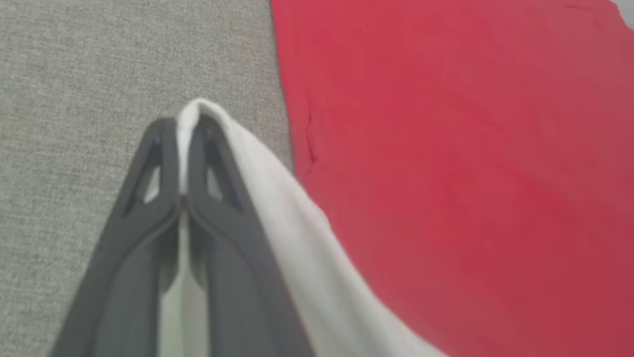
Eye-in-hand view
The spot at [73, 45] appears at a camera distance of 19.7 centimeters.
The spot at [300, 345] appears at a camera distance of 6.6 centimeters.
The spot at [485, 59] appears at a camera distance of 33.2 centimeters.
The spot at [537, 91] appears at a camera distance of 33.4 centimeters.
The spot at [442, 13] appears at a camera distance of 35.1 centimeters.
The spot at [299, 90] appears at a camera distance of 23.8 centimeters.
